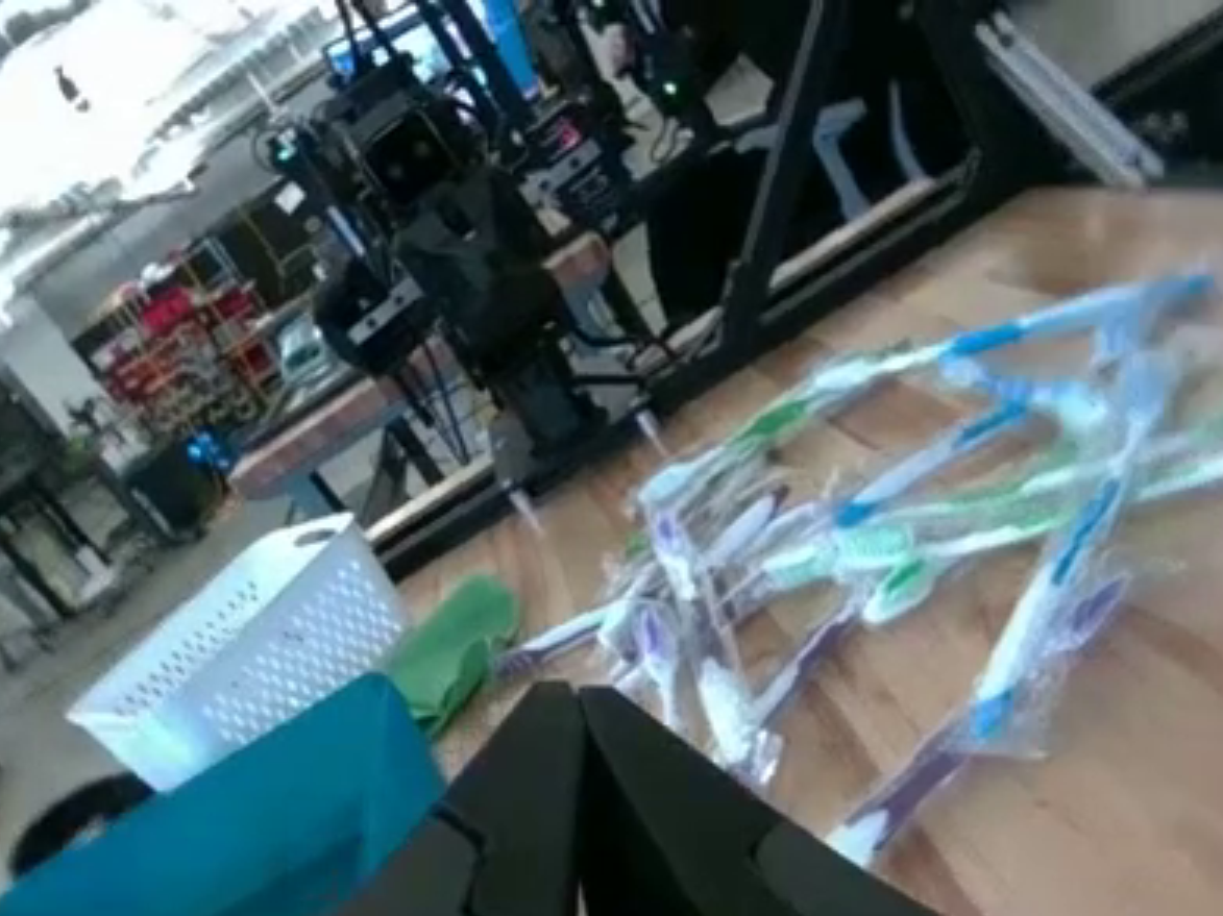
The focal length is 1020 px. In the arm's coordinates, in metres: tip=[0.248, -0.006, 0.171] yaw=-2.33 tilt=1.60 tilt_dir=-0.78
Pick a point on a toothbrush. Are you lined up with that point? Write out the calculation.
Toothbrush: pixel (1152, 370)
Going straight down, the gripper lands: below the picture
Gap right in the picture ≈ 0.215 m
Gap up in the picture ≈ 0.306 m
Picture right, in the arm's axes = (cos(yaw), sin(yaw)) = (cos(-2.33), sin(-2.33)) = (-0.688, -0.725)
Picture up, in the arm's axes = (-sin(yaw), cos(yaw)) = (0.725, -0.688)
Move = gap right · picture right + gap up · picture up = 0.215 · (-0.688, -0.725) + 0.306 · (0.725, -0.688) = (0.074, -0.366) m
Target = tip + move = (0.248, -0.006) + (0.074, -0.366) = (0.322, -0.372) m
Distance to move = √(0.074² + (-0.366)²) = 0.373 m
Lined up (within 0.02 m)? 0.373 ≥ 0.02, so no
